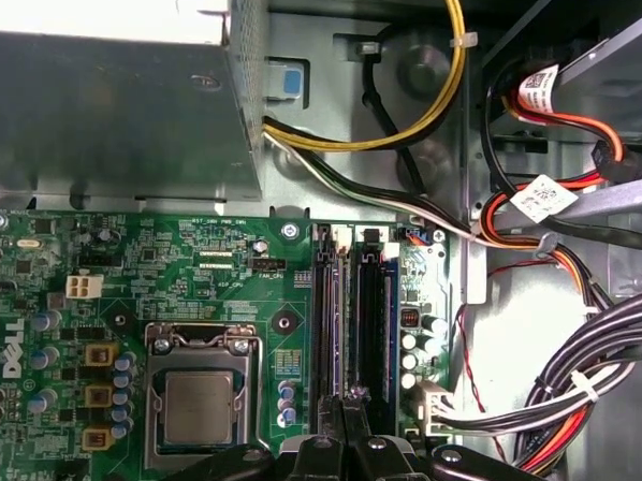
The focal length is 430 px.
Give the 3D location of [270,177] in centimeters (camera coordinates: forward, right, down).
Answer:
(21.4, -2.6, -3.1)

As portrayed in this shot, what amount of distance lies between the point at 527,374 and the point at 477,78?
0.519 feet

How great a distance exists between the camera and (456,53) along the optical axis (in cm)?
15.3

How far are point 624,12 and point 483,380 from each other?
0.168 meters

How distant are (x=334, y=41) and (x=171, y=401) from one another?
0.636 ft

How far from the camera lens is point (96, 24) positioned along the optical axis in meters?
0.061

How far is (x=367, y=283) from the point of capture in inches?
7.60

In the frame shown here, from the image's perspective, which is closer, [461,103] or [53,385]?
[53,385]

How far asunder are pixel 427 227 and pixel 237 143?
122 millimetres

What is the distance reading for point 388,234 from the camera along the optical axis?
20.6 cm

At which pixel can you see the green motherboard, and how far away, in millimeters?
[134, 263], 195 millimeters

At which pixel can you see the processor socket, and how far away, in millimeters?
(200, 397), 188 millimeters

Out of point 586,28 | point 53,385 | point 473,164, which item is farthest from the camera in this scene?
point 473,164

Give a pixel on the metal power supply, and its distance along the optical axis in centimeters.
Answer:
(101, 103), 8.6 centimeters

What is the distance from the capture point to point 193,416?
0.187 m

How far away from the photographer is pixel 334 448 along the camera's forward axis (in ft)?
0.329

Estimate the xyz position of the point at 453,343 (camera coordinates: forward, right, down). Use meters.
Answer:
(0.217, 0.068, 0.052)

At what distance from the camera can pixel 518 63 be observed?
16.1cm

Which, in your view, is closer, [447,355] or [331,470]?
[331,470]

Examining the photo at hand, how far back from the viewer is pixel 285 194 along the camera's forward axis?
0.702 feet
